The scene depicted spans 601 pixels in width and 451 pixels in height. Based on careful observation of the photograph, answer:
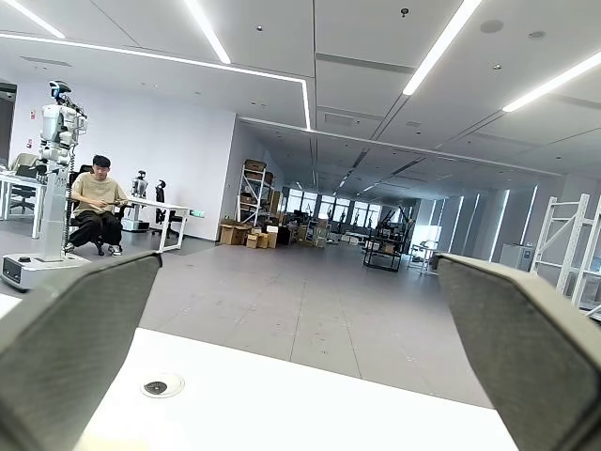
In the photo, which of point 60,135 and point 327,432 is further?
point 60,135

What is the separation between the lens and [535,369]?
0.06 meters

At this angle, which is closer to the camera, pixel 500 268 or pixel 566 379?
pixel 566 379

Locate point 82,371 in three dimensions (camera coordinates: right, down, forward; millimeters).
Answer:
(-50, 30, 65)

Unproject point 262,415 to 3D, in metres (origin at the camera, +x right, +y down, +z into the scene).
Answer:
(-0.049, 0.234, 0.383)

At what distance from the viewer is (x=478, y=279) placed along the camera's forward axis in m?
0.08

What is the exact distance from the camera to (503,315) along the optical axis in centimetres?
7.0

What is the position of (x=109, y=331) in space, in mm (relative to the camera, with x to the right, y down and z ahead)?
(-49, 23, 74)

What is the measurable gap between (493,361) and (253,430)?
36.1 cm

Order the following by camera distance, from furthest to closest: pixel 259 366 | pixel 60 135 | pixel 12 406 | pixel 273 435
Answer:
pixel 60 135 → pixel 259 366 → pixel 273 435 → pixel 12 406

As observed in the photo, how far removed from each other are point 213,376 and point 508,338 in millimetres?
459

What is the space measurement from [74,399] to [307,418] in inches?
15.43

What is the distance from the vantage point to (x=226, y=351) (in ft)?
1.71

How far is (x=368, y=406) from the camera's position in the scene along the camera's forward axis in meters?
0.45

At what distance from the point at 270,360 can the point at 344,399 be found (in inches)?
5.69

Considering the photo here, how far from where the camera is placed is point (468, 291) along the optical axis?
0.270 feet

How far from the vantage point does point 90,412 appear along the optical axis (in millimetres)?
69

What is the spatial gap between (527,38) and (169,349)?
9.835 ft

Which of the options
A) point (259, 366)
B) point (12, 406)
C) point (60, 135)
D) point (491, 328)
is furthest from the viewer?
point (60, 135)

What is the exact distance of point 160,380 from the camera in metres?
0.41

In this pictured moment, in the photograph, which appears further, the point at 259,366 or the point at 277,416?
the point at 259,366

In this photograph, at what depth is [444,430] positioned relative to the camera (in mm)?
411
